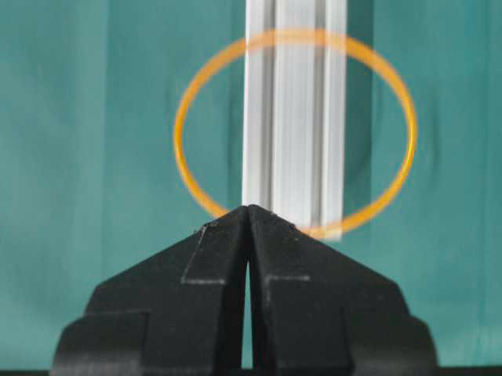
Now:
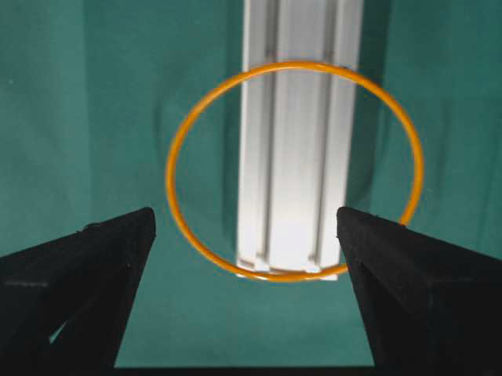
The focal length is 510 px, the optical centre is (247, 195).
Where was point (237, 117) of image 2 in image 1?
[241, 94]
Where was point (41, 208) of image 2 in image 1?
[55, 186]
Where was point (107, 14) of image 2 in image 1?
[126, 6]
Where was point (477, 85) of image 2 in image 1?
[458, 59]
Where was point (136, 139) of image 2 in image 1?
[147, 116]
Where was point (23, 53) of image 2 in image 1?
[51, 40]
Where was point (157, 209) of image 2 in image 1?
[165, 186]
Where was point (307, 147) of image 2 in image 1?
[305, 104]
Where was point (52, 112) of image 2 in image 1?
[72, 92]
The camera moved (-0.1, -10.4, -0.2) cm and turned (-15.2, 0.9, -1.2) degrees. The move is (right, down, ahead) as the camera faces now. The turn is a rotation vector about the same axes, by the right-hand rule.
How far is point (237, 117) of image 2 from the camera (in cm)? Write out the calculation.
Match in image 1: (241, 94)
Lens distortion: small
Corrected for the turn = (241, 94) rotated by (15.2, -0.9, 1.2) degrees = (236, -58)
Shift in y = -58 − 117 = -175 px
Pixels from centre = -58 − 195 = -253 px
Depth = (focal length × move down − pixels from centre × move ahead) ÷ shift = (510 × (-10.4) − (-253) × (-0.2)) ÷ (-175) = (-5304 − 50.6) ÷ (-175) = -5354.6 ÷ (-175) = 30.6 cm
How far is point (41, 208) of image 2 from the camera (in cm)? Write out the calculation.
Match in image 1: (55, 186)
Lens distortion: small
Corrected for the turn = (55, 186) rotated by (15.2, -0.9, 1.2) degrees = (39, 42)
Shift in y = 42 − 208 = -166 px
Pixels from centre = 42 − 195 = -153 px
Depth = (focal length × move down − pixels from centre × move ahead) ÷ shift = (510 × (-10.4) − (-153) × (-0.2)) ÷ (-166) = (-5304 − 30.6) ÷ (-166) = -5334.6 ÷ (-166) = 32.1 cm
